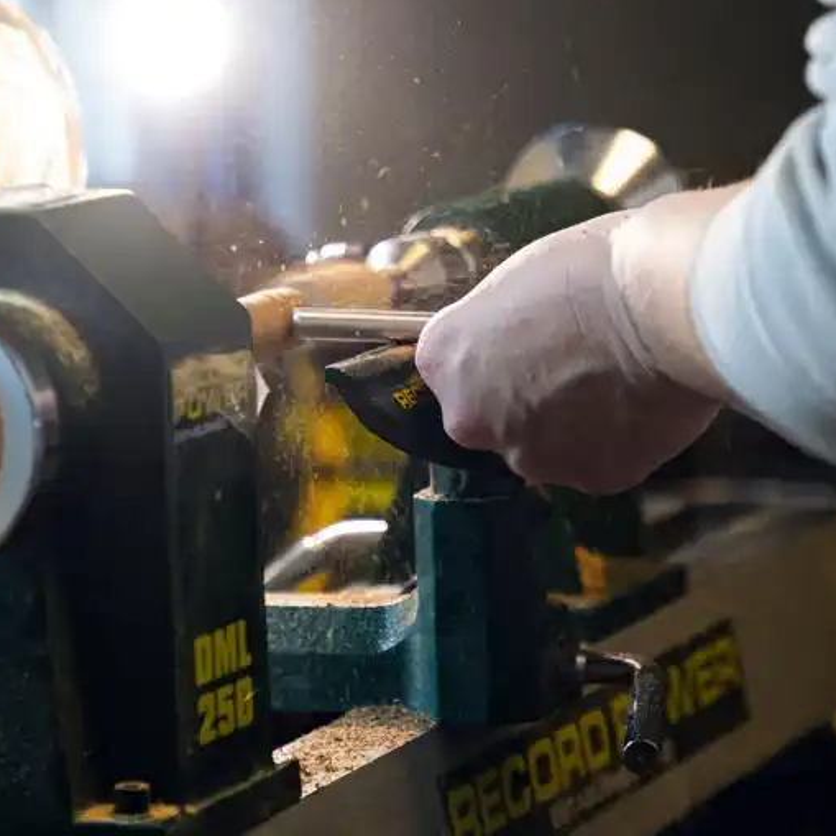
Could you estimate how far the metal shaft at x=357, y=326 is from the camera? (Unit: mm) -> Depth: 1294 mm.
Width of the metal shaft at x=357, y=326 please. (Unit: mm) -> About 15 mm, judging by the image.
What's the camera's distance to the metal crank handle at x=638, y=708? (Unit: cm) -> Close to 126.2 cm.
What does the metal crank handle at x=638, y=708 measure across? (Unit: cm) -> Around 2.0 cm, I'd say.
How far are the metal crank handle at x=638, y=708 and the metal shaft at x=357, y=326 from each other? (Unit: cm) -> Roughly 22.4 cm in a straight line.
